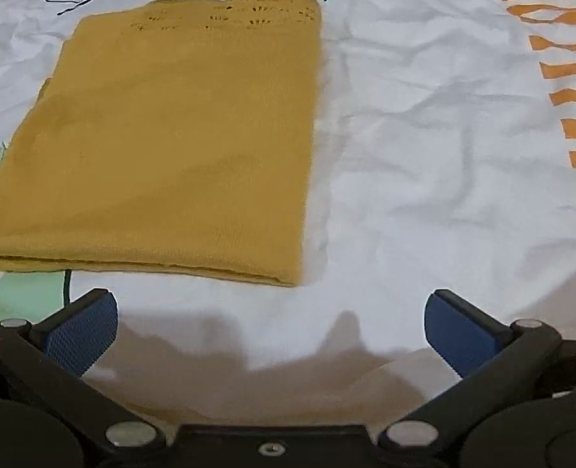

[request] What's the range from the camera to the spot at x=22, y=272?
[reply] 23.4 centimeters.
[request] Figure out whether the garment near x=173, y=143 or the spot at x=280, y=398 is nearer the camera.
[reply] The spot at x=280, y=398.
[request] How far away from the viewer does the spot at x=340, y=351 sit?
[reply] 19.5 centimeters.
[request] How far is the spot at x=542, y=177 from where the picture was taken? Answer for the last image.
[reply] 22.3 centimeters.
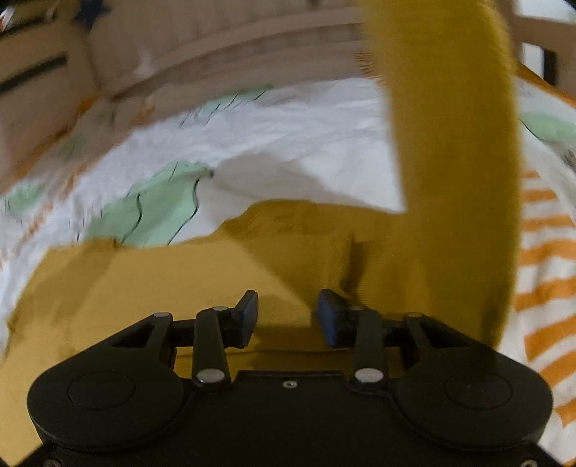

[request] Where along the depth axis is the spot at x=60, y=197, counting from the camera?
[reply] 47.9 centimeters.
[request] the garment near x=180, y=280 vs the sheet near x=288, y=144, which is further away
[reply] The sheet.
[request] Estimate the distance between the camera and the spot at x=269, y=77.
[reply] 72.9 centimeters.
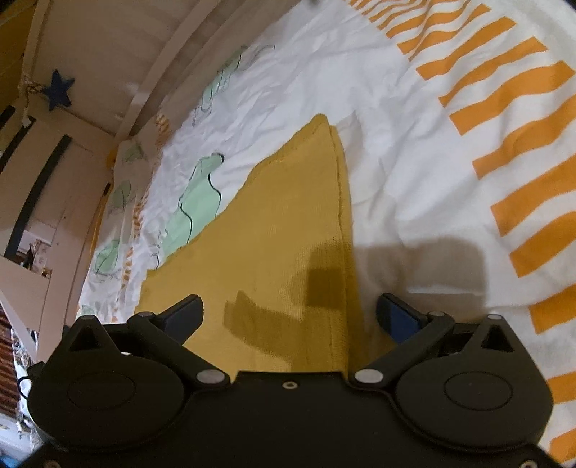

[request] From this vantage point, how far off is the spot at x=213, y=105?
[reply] 55.6 centimeters.
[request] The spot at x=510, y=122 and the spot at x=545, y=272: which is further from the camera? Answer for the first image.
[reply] The spot at x=510, y=122.
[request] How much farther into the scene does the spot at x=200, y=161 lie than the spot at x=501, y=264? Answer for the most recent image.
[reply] 38.3 centimeters.
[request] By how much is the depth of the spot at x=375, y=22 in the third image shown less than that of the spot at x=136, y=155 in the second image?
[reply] 30.8 centimeters.
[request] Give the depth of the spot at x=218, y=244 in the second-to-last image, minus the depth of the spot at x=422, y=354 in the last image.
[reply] 13.0 centimeters.
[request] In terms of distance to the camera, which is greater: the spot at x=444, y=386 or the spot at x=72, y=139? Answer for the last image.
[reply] The spot at x=72, y=139.
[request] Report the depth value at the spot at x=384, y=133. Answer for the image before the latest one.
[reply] 28.2 centimeters.
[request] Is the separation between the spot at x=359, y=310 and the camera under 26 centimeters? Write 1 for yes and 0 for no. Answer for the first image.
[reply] 1
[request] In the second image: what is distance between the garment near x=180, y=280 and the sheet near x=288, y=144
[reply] 21.1 centimeters.
